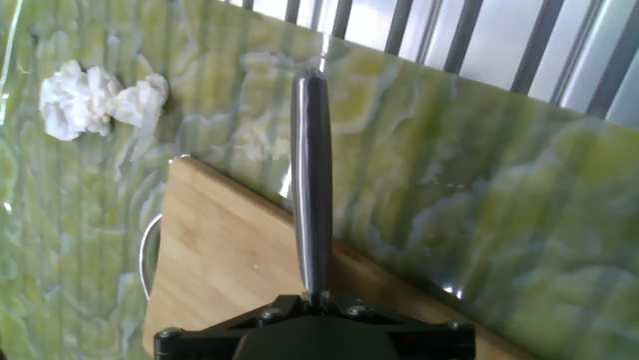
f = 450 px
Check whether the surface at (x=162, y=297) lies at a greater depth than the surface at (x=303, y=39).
Yes.
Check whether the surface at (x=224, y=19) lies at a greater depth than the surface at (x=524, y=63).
Yes.
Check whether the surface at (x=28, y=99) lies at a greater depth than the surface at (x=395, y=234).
Yes.
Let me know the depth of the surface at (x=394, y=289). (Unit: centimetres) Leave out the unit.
31.5
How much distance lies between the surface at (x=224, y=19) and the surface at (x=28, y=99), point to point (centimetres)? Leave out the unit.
30.0
